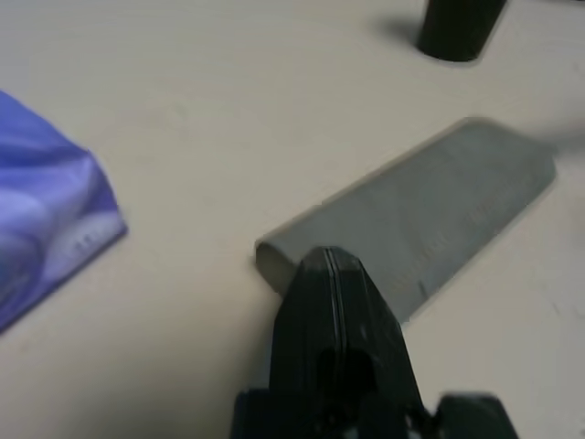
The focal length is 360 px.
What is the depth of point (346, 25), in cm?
36.7
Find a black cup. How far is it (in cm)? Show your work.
Position in the image: (458, 26)
Opposite edges: (421, 31), (491, 31)
Apparent size = 491 - 421 = 70 px
True size ≈ 5.6 cm
Distance = focal length × true size / apparent size = 360 × 5.6 / 70 = 28.8 cm
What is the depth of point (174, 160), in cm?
20.2
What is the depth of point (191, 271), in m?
0.15
